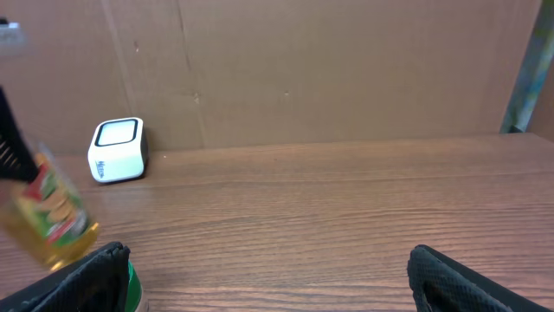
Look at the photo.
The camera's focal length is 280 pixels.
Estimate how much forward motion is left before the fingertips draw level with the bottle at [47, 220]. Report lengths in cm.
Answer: That'd be 12cm.
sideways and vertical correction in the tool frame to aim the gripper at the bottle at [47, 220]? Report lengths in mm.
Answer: It's 196mm left and 79mm down.
